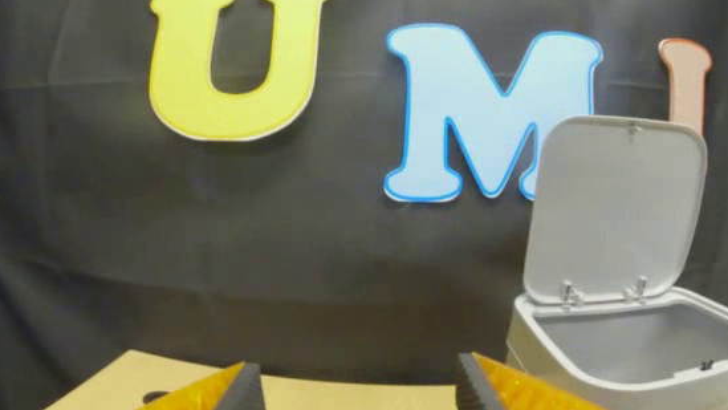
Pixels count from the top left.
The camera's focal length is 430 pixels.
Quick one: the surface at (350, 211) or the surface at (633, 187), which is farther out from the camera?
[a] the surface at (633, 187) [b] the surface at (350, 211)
b
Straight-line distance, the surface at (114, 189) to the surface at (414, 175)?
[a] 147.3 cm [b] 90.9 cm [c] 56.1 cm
c
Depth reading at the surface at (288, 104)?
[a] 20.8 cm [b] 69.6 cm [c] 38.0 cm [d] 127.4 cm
b
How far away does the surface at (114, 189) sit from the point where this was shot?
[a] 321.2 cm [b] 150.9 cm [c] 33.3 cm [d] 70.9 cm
d
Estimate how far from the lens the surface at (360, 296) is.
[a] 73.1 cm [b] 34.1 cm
a
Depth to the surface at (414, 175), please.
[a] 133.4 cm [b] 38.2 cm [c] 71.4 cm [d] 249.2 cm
c
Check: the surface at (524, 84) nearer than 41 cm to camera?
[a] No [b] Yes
a
